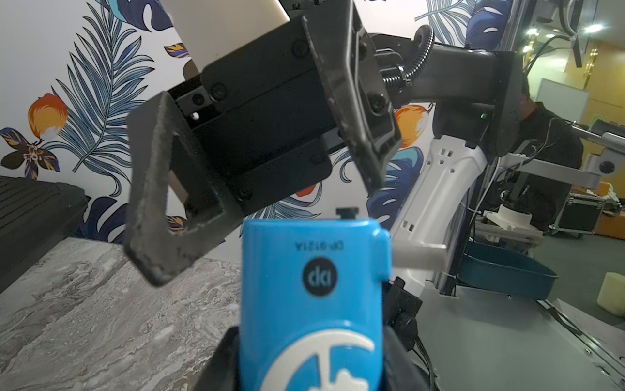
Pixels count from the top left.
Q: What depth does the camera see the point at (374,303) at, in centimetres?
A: The depth is 7 centimetres.
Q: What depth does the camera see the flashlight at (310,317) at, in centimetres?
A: The depth is 7 centimetres.
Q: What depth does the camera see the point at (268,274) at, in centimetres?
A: The depth is 7 centimetres.
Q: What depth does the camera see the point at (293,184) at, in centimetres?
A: The depth is 16 centimetres.
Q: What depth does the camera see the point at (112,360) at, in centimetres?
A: The depth is 41 centimetres.
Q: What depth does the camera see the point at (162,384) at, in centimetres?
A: The depth is 40 centimetres.
